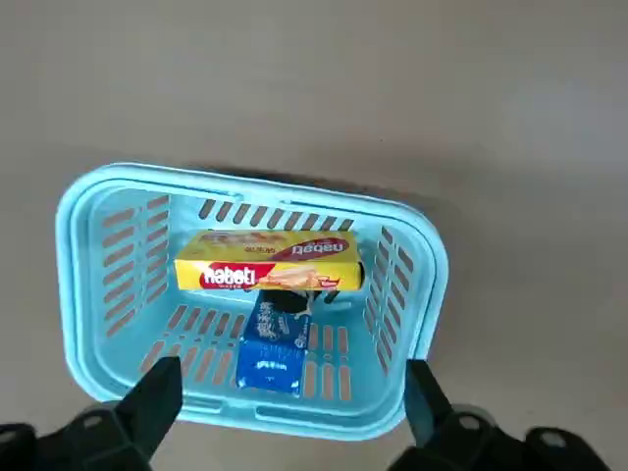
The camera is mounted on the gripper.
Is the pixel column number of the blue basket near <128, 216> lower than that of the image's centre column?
yes

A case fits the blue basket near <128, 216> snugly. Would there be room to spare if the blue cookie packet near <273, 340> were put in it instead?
yes

